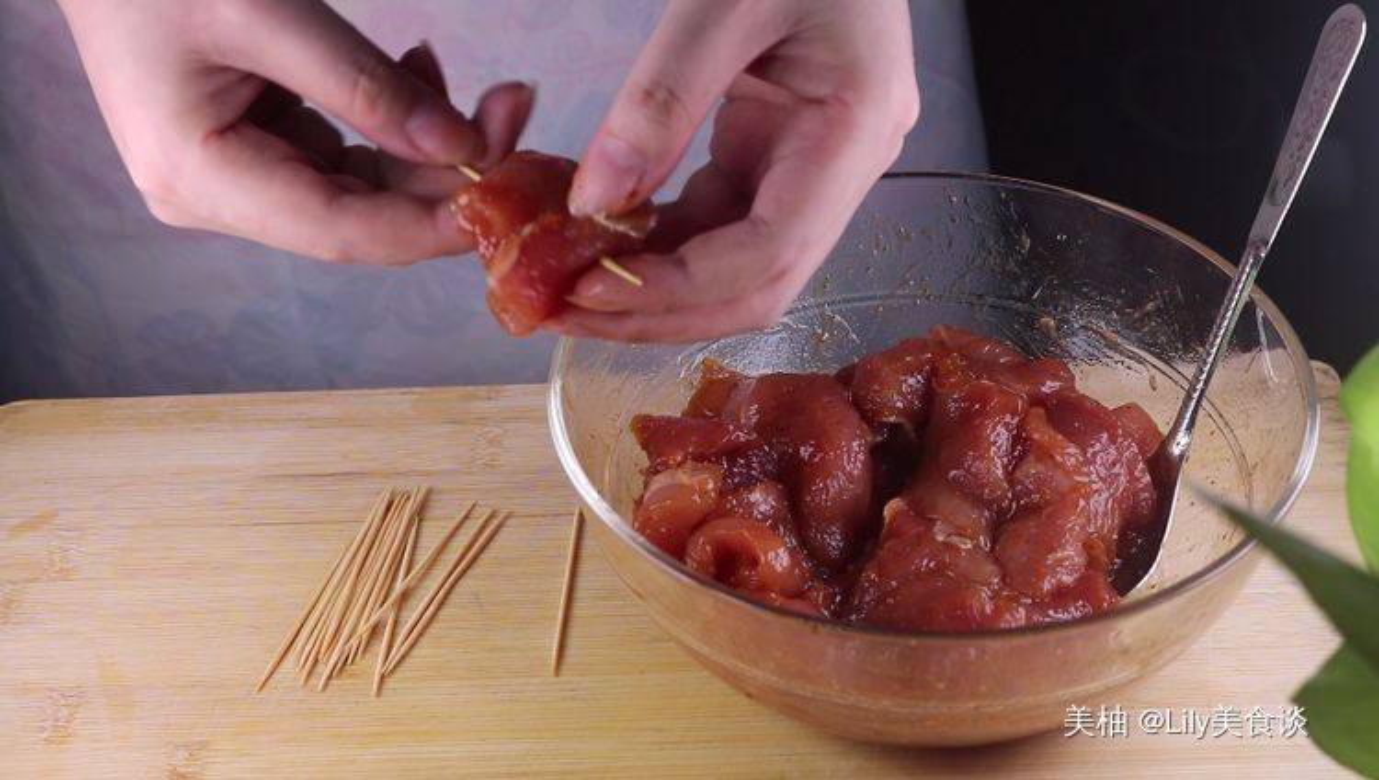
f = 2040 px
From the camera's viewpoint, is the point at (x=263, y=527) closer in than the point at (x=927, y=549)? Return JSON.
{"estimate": false}
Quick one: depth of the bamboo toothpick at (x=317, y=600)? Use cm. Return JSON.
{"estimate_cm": 54.3}
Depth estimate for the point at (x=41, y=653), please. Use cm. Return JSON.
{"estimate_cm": 53.3}
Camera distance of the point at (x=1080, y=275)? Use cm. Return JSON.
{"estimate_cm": 55.7}
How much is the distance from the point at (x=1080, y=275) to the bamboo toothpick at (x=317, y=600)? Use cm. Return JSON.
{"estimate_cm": 22.4}
